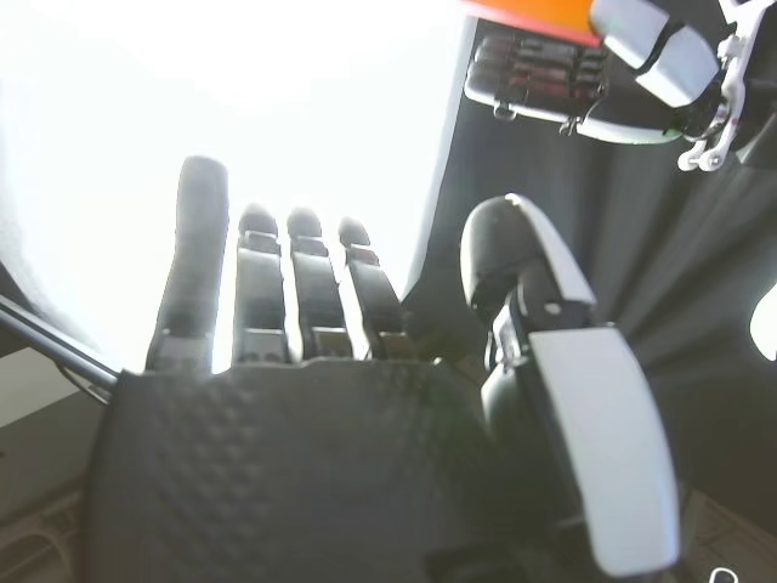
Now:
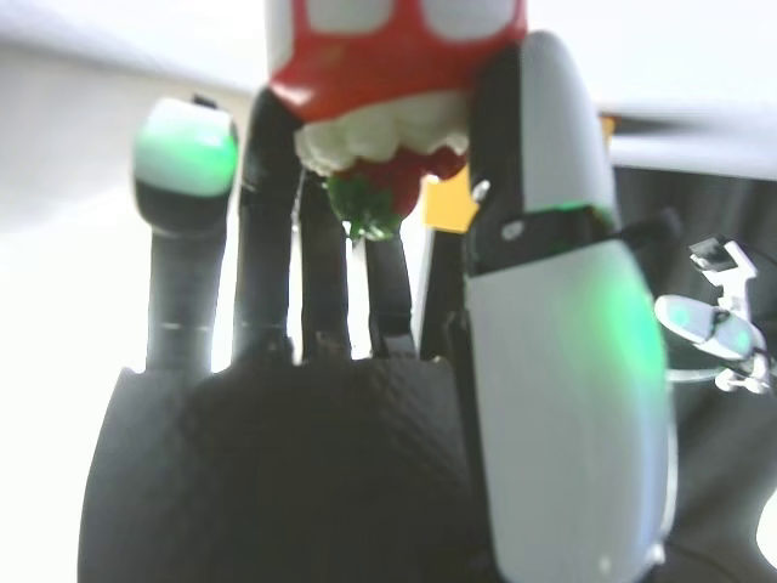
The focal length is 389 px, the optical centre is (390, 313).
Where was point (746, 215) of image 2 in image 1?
out of view
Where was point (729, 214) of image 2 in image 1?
out of view
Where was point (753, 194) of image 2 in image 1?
out of view
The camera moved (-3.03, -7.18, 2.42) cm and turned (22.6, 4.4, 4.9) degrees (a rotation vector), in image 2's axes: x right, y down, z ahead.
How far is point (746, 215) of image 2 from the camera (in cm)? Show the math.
In image 1: out of view, so can't triangulate
Depth ≈ 67.5 cm
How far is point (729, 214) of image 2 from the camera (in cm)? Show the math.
In image 1: out of view, so can't triangulate
Depth ≈ 69.8 cm
